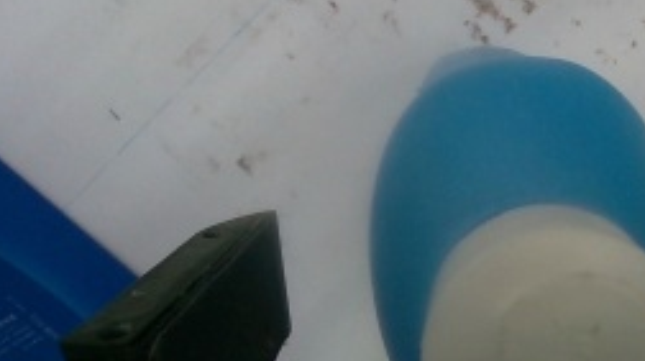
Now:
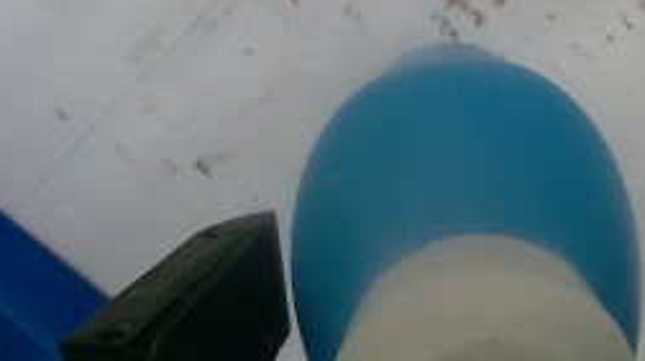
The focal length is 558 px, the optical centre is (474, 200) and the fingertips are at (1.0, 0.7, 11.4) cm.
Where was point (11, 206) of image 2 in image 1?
[64, 201]
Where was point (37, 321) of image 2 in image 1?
[91, 308]
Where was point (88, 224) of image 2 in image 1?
[135, 219]
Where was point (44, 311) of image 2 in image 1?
[97, 299]
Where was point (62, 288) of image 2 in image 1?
[111, 279]
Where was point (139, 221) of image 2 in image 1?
[183, 216]
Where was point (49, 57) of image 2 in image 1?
[105, 60]
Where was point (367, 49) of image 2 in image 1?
[402, 54]
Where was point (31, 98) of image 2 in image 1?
[88, 99]
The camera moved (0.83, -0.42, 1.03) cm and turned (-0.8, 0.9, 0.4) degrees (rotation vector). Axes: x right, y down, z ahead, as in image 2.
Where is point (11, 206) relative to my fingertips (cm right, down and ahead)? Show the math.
In image 1: (64, 201)
Lens distortion: small
Corrected for the turn = (64, 201) rotated by (0.8, -0.9, -0.4) degrees = (50, 196)
Parallax in x = 50 - 11 = 39 px
Pixels from centre = 50 - 474 = -424 px
Depth = (focal length * move right - pixels from centre * move ahead) / parallax = (558 * 0.83 - (-424) * 1.03) / 39 = (463.14 - (-436.72)) / 39 = 899.86 / 39 = 23.1 cm
Right of the camera ~ -19.4 cm
Down from the camera ~ 0.2 cm
Offset = (right, down, depth) - fingertips = (-19.4, 0.2, 23.1) - (1.0, 0.7, 11.4) = (-20.4, -0.5, 11.7) cm
Between the fingers? no
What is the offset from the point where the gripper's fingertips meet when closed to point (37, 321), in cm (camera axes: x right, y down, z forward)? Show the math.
In image 1: (91, 308)
Lens distortion: small
Corrected for the turn = (91, 308) rotated by (0.8, -0.9, -0.4) degrees = (80, 304)
Parallax in x = 80 - 37 = 43 px
Pixels from centre = 80 - 474 = -394 px
Depth = (focal length * move right - pixels from centre * move ahead) / parallax = (558 * 0.83 - (-394) * 1.03) / 43 = (463.14 - (-405.82)) / 43 = 868.96 / 43 = 20.2 cm
Right of the camera ~ -16.0 cm
Down from the camera ~ 4.4 cm
Offset = (right, down, depth) - fingertips = (-16.0, 4.4, 20.2) - (1.0, 0.7, 11.4) = (-17.0, 3.7, 8.8) cm
Between the fingers? no
